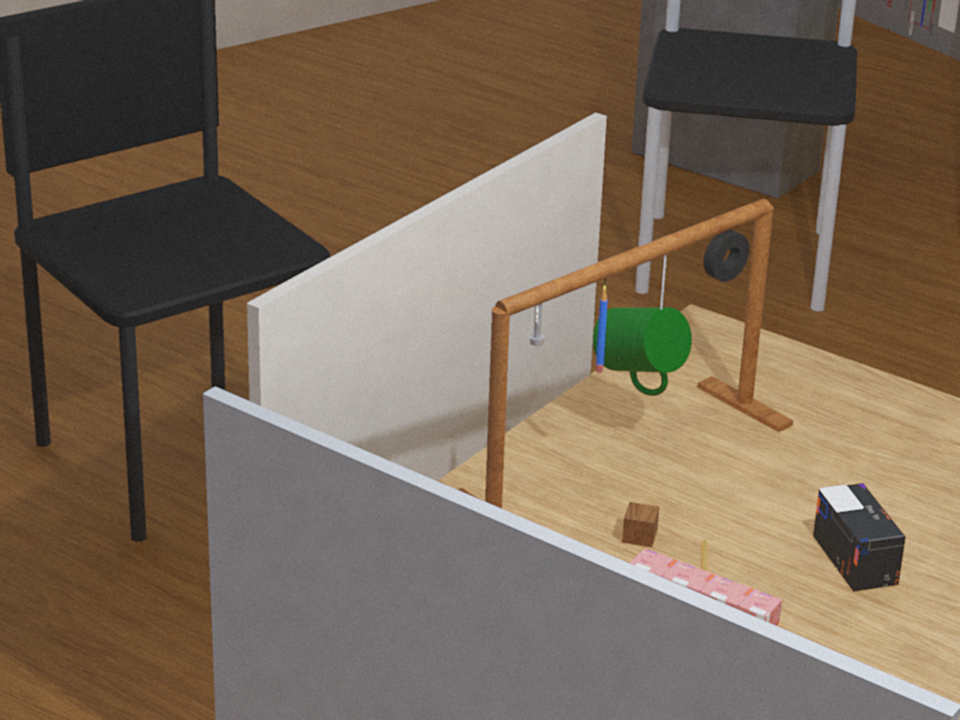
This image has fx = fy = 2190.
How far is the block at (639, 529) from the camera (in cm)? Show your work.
True size: about 5.2 cm
Edge pixels: (637, 544), (643, 504)
Size in the image = sqrt((643 - 637)^2 + (544 - 504)^2) = 40 px
Depth = focal length * true size / size in the image = 2190 * 5.2 / 40 = 284.7 cm
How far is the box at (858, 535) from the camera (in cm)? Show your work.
True size: about 15.3 cm
Edge pixels: (824, 488), (894, 585)
Size in the image = sqrt((894 - 824)^2 + (585 - 488)^2) = 120 px
Depth = focal length * true size / size in the image = 2190 * 15.3 / 120 = 279.2 cm
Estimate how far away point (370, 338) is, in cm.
304.8
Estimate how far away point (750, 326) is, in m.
3.071
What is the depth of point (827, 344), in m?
4.582
